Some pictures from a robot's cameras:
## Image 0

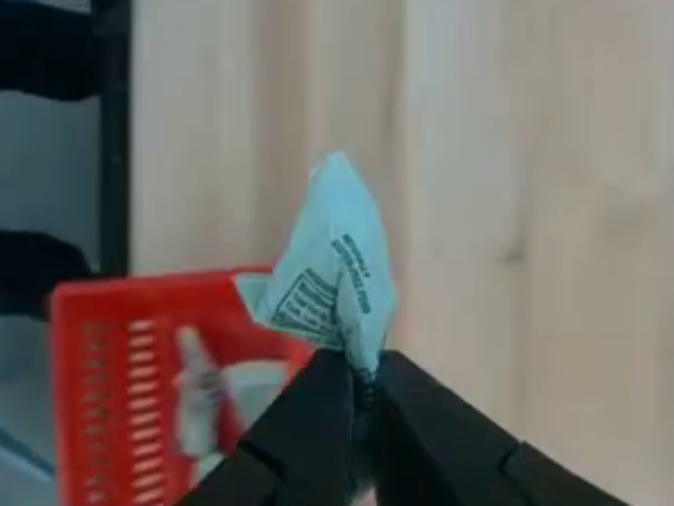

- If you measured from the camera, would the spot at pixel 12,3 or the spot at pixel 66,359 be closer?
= spot at pixel 66,359
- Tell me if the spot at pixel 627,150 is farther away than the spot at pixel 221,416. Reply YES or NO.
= NO
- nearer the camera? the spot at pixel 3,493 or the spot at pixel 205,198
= spot at pixel 205,198
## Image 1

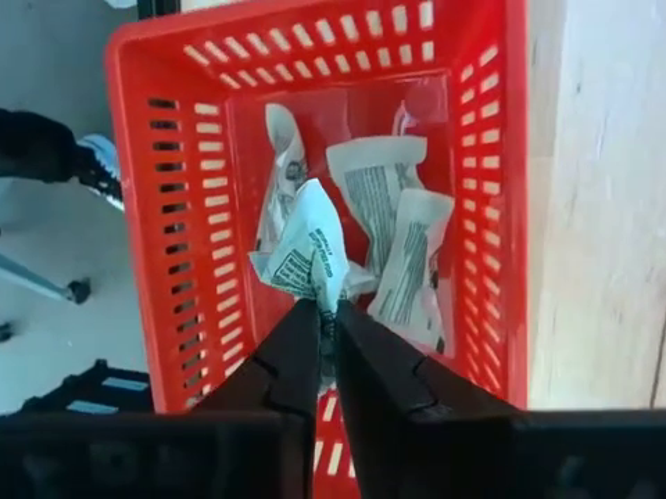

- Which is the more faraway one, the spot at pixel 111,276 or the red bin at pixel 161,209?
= spot at pixel 111,276
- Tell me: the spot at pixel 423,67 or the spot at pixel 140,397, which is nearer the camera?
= spot at pixel 423,67
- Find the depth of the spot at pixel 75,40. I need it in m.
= 0.994
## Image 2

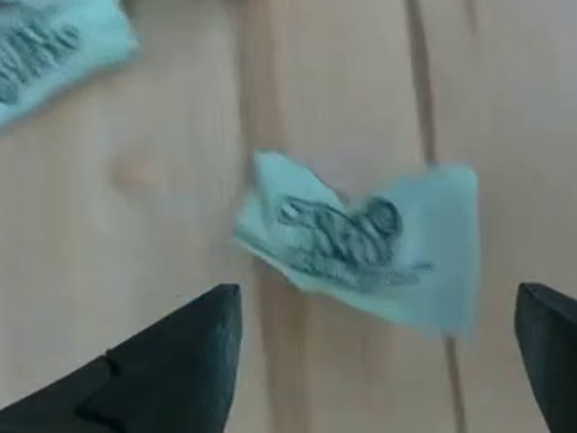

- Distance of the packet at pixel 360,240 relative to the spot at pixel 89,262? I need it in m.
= 0.073
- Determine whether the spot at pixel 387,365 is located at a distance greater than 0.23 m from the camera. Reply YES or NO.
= NO
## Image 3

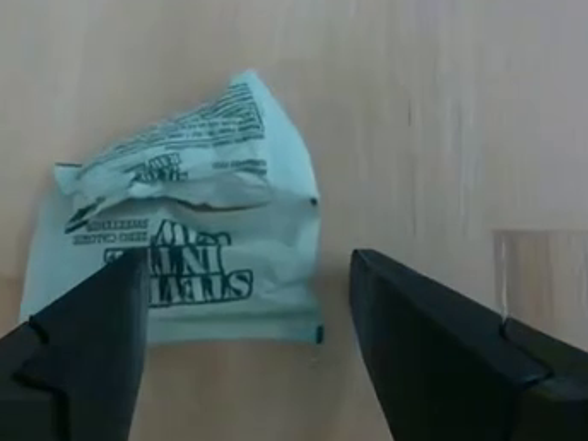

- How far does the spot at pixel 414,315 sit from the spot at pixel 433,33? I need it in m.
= 0.066
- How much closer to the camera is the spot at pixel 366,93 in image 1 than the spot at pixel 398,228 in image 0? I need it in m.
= 0.131
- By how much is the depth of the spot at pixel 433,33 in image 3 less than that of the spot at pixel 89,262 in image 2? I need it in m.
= 0.028
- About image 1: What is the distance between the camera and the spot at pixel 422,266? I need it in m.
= 0.161
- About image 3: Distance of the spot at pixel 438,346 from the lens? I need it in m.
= 0.081
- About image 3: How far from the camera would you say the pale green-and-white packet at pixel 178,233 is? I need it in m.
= 0.108
